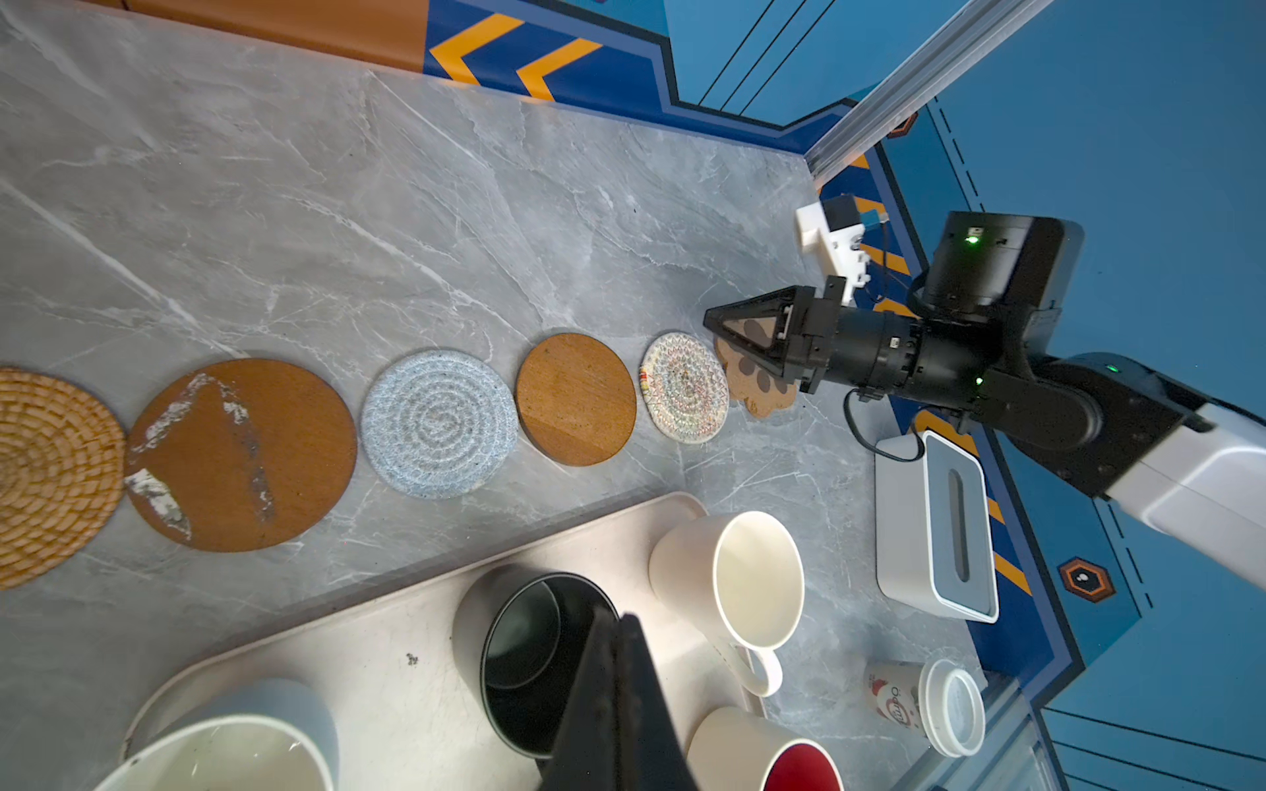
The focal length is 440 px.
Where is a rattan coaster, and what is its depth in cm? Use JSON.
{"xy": [683, 377], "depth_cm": 44.2}
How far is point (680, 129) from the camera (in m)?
0.557
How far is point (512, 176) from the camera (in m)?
0.420
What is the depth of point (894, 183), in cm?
64.1
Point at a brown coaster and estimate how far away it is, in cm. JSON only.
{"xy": [244, 440], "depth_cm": 26.6}
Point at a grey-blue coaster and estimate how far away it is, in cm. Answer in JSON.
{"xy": [437, 416], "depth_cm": 32.5}
